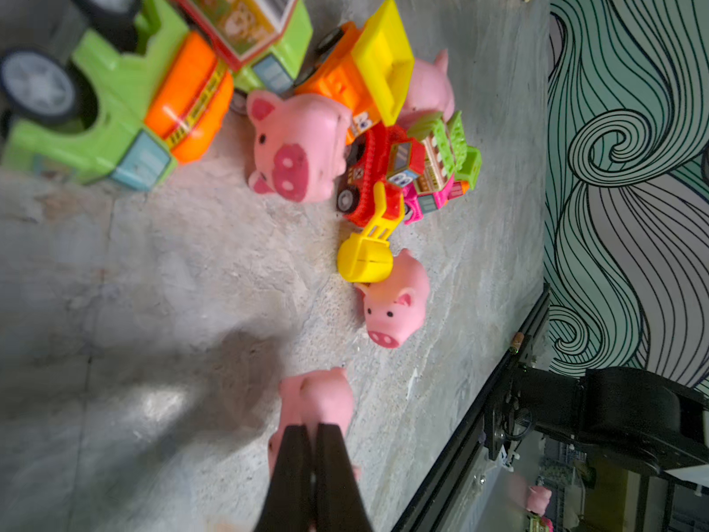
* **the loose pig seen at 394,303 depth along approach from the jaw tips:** 0.059 meters
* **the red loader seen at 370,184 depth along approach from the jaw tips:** 0.076 meters
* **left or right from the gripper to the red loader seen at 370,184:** Right
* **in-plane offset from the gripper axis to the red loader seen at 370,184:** Right 0.027 meters, up 0.059 meters
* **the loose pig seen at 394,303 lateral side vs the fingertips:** Right
